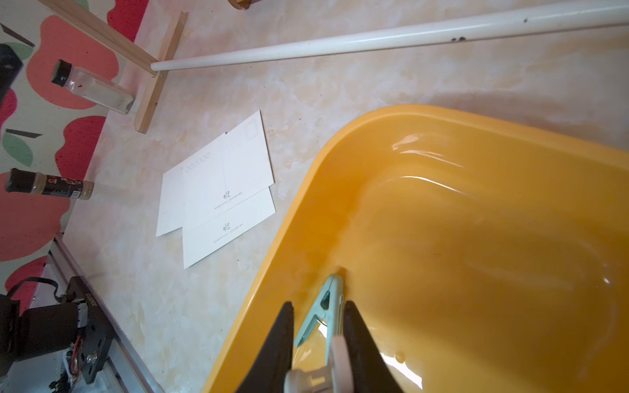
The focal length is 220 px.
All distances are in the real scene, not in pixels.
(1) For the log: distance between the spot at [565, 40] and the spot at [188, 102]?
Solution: 16.6 inches
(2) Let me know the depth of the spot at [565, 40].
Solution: 5.4 inches
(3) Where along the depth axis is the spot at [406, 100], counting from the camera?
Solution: 7.0 inches
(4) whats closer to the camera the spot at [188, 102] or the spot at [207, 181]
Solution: The spot at [207, 181]
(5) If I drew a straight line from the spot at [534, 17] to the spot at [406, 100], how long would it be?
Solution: 3.4 inches
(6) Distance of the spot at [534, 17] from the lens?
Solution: 5.6 inches
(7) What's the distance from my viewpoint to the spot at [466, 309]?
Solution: 5.1 inches
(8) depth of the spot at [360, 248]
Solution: 6.6 inches
